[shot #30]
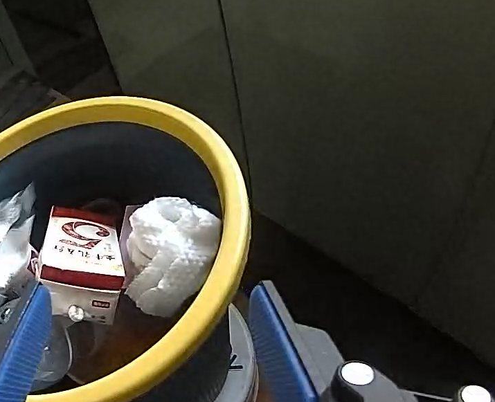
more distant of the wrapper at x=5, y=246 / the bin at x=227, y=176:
the wrapper
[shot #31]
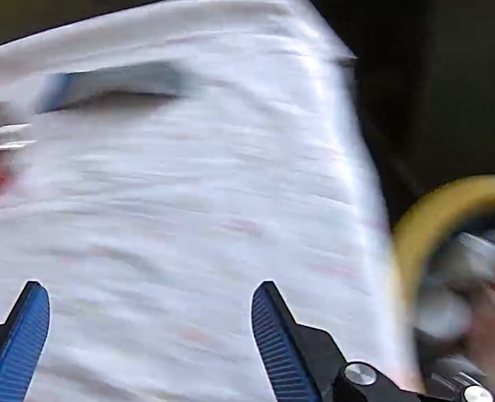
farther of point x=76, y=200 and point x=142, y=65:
point x=142, y=65
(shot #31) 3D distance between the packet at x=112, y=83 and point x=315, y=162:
16.5 cm
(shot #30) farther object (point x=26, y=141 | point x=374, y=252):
point x=374, y=252
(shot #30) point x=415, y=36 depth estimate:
40.9 cm
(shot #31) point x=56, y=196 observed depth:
24.9 cm
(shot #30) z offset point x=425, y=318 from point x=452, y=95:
33.5 cm
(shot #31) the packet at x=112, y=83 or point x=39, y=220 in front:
point x=39, y=220
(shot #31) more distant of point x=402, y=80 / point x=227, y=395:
point x=402, y=80
